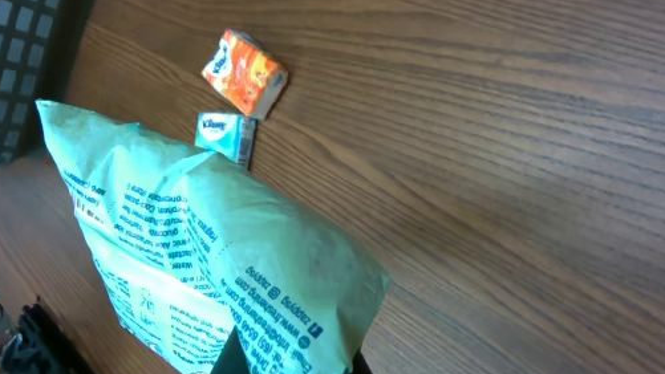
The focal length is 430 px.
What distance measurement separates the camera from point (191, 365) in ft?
0.358

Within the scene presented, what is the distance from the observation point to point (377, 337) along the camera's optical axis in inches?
13.08

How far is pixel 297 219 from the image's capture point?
8.3 cm

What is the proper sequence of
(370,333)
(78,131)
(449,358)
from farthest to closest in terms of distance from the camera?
(370,333) > (449,358) > (78,131)

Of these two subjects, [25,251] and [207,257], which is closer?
[207,257]

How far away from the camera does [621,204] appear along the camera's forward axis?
26.5 centimetres

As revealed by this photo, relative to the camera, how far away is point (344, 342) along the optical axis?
0.225 ft

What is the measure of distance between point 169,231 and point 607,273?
269 mm

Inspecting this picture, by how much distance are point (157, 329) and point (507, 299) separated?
0.805 feet

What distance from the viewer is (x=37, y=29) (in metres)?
0.470

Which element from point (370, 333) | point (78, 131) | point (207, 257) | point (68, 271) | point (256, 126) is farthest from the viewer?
point (68, 271)

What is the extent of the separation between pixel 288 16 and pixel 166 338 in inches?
13.06

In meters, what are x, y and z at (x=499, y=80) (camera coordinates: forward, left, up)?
(0.299, -0.114, 0.073)

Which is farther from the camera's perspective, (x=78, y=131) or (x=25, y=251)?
(x=25, y=251)

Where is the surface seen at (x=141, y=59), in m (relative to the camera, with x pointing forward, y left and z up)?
(0.470, 0.216, 0.145)

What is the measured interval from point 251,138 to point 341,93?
0.304ft

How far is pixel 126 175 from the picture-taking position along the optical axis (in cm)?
9.6

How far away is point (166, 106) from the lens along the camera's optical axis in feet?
1.472

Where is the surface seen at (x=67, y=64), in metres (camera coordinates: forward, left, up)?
(0.523, 0.339, 0.157)

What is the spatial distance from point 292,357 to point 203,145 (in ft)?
1.117

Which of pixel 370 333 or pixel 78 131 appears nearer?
pixel 78 131

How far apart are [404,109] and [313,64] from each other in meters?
0.092

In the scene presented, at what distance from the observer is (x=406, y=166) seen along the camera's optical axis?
326 mm
